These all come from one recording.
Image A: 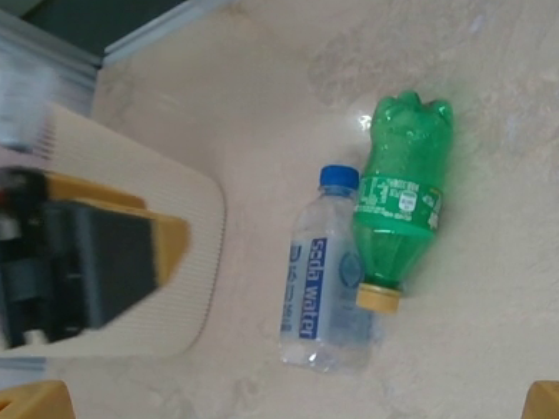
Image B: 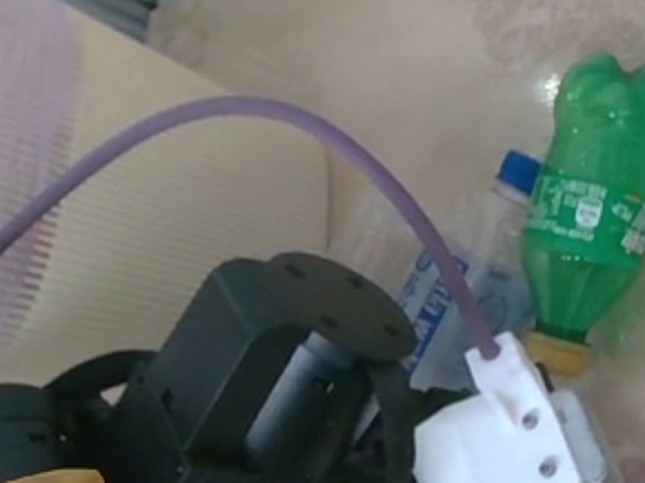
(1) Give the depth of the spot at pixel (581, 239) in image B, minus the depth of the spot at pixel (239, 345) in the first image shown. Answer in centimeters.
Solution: -13.6
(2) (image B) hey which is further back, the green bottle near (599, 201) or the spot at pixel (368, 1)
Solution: spot at pixel (368, 1)
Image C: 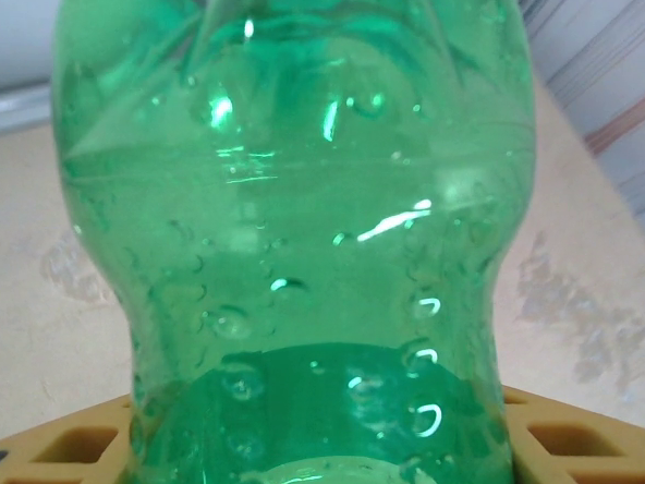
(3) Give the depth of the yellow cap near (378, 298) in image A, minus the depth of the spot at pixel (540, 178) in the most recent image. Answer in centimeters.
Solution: -14.3
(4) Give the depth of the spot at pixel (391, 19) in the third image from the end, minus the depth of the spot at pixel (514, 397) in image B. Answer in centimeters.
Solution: 18.3
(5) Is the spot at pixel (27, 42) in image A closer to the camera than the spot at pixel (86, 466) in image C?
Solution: No.
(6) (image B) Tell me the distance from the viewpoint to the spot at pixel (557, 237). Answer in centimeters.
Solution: 40.8
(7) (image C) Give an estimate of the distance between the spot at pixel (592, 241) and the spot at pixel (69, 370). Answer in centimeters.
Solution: 58.2
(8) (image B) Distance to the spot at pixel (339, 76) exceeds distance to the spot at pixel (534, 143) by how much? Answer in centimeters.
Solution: 16.2
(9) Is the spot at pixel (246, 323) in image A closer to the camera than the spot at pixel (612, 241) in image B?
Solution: No.
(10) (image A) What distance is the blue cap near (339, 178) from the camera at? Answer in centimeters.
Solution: 45.2
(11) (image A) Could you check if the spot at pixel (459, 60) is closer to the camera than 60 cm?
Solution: Yes.
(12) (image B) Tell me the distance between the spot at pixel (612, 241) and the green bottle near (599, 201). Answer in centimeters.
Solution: 2.0
